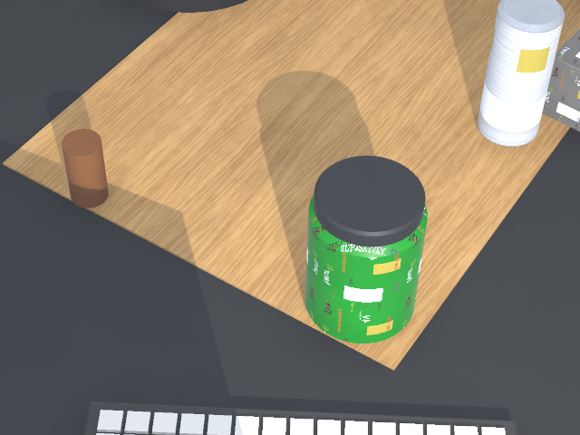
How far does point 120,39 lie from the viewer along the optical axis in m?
1.141

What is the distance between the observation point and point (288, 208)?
0.993 metres

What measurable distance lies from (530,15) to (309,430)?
377mm

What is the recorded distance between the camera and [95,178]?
3.180ft

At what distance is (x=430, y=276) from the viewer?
3.106ft

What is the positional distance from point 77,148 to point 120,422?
0.235 m

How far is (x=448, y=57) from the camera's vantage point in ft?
3.701

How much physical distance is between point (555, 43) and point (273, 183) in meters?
0.258

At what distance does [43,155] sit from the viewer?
1.031 meters

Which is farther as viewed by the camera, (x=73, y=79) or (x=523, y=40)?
(x=73, y=79)

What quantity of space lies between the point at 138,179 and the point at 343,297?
0.797 feet

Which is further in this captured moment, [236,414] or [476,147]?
[476,147]

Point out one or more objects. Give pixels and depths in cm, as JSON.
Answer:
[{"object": "jar", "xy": [364, 248], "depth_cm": 82.1}]

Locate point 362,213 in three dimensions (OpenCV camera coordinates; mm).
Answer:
(50, -3, 822)

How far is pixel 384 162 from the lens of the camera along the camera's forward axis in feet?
2.806

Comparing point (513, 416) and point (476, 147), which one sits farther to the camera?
point (476, 147)

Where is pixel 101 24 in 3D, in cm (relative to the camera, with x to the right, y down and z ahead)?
(-18.2, -18.6, 115.6)

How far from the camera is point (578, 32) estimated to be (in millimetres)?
1054
